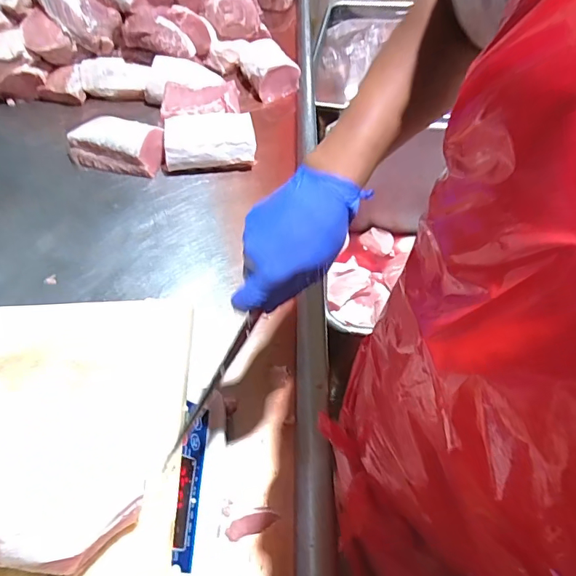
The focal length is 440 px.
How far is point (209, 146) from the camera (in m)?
0.876
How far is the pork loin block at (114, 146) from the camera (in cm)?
91.1
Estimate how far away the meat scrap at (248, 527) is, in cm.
51.4
